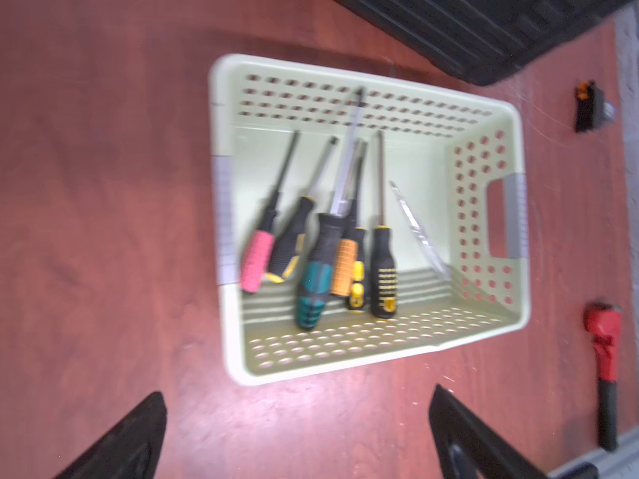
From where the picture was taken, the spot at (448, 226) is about 35.3 cm away.
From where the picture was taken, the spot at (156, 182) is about 23.2 cm away.
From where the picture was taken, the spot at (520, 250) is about 28.2 cm away.
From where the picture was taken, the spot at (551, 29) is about 30.1 cm away.
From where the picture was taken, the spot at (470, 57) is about 33.1 cm away.
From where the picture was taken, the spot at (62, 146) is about 20.8 cm away.
